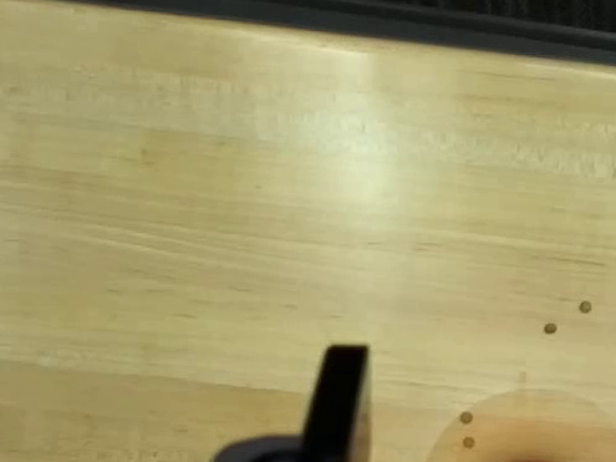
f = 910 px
pixel 585,300 camera distance: 45 cm
pixel 126,115 camera distance: 47 cm
pixel 233,326 camera distance: 49 cm
pixel 342,253 camera distance: 47 cm
pixel 77,376 camera distance: 52 cm
pixel 95,427 camera distance: 52 cm
range to pixel 299,248: 48 cm
